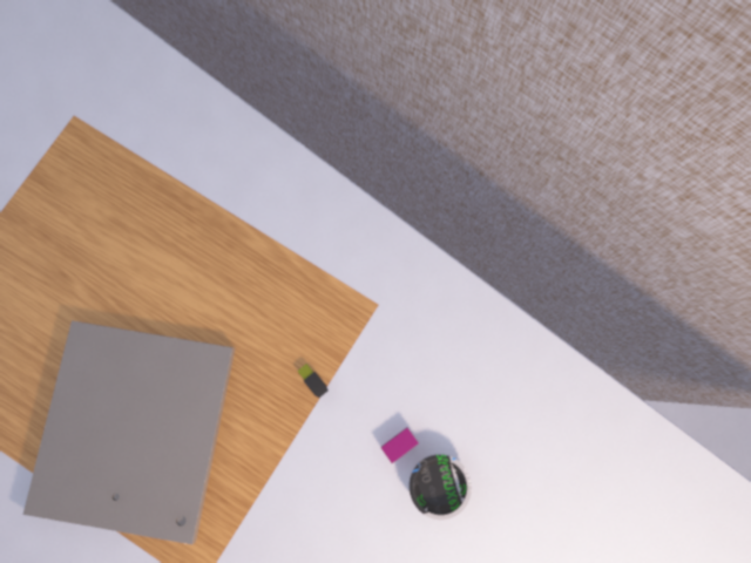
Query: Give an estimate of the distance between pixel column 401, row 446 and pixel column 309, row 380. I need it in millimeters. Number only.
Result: 116
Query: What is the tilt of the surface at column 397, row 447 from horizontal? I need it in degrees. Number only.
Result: 1
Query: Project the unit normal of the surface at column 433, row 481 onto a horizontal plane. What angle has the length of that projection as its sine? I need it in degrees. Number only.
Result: 0
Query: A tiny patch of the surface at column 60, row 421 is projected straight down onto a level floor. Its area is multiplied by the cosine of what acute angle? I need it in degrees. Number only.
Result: 0
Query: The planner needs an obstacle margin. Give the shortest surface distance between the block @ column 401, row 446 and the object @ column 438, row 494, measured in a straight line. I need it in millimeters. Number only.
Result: 14
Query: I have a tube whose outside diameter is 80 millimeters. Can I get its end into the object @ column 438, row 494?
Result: No.
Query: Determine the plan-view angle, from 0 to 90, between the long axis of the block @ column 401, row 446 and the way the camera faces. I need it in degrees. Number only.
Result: 55
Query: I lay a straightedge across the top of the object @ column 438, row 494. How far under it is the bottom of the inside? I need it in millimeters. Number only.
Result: 14
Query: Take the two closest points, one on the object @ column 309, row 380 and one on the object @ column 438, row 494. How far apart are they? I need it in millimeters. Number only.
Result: 117
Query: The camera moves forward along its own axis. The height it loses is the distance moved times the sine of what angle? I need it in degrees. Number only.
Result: 80
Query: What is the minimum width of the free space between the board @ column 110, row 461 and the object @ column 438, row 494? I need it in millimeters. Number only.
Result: 202
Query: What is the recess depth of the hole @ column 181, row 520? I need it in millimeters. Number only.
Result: 3
